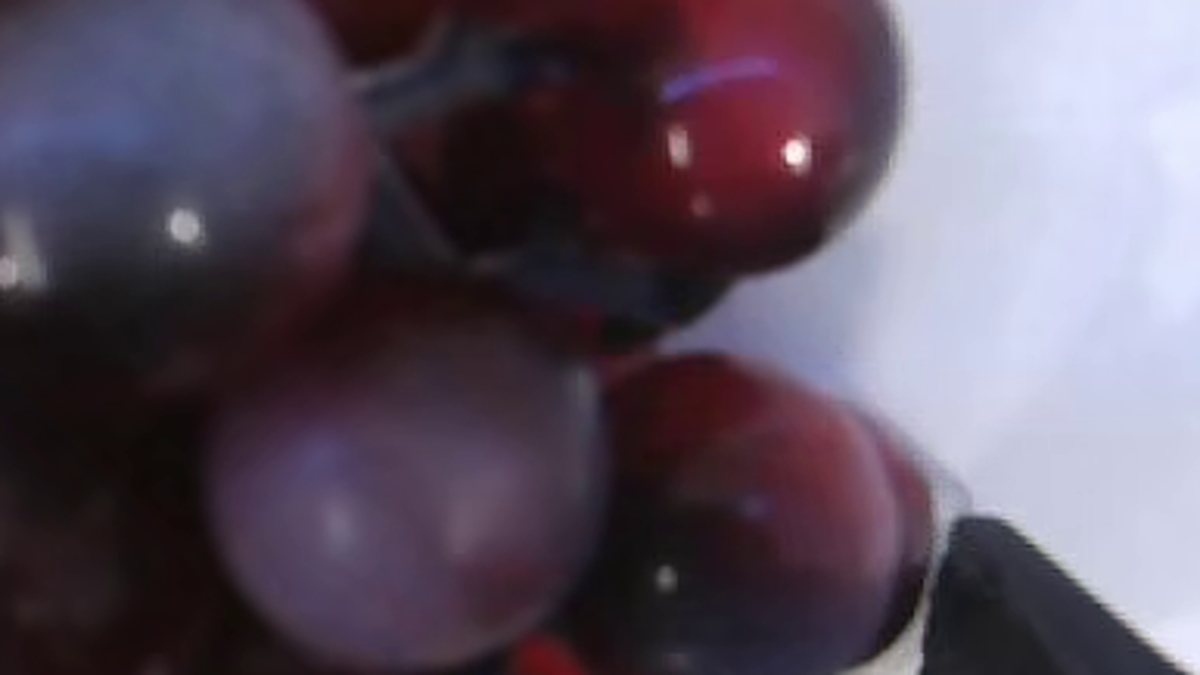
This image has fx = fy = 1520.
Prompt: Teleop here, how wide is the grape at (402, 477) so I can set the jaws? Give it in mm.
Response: roughly 16 mm

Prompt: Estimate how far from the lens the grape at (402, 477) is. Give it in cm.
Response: roughly 6.0 cm

